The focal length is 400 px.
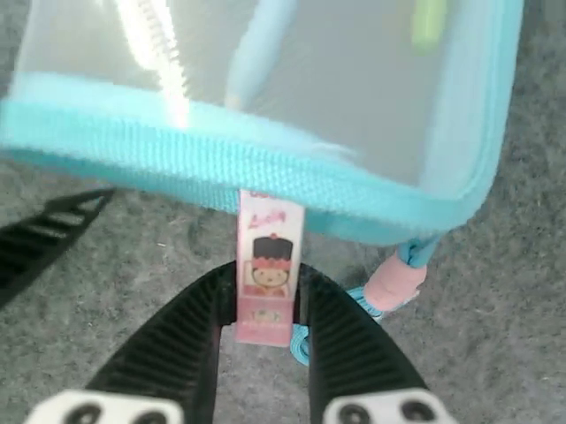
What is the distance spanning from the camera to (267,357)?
0.232 metres

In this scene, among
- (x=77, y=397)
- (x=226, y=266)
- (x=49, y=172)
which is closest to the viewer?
(x=77, y=397)

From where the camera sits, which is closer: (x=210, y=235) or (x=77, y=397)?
(x=77, y=397)

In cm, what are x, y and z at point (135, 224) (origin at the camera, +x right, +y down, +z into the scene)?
(-8.0, 0.6, 20.5)

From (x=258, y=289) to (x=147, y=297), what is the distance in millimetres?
121

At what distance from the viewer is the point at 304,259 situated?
0.215 m

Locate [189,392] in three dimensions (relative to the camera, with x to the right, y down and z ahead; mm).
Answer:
(-20, 36, 81)

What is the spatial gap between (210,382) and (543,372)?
9.29 inches

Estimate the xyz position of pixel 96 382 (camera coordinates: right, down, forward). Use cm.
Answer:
(-3.9, 3.4, 7.9)

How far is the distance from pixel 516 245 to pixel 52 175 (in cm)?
24.2

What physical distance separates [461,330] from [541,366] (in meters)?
0.059

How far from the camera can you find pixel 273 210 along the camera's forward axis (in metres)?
0.111

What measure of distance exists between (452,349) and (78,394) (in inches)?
8.41

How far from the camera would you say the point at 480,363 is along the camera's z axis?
0.238 m

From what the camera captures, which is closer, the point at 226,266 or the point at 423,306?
the point at 226,266

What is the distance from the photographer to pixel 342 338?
9.9 centimetres

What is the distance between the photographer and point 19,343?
0.225 m

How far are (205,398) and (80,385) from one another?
193 millimetres

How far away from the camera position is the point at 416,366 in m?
0.237

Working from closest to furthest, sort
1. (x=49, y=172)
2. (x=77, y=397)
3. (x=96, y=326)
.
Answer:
1. (x=77, y=397)
2. (x=49, y=172)
3. (x=96, y=326)

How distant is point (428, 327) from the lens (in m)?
0.229

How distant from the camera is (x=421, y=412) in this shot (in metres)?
0.075
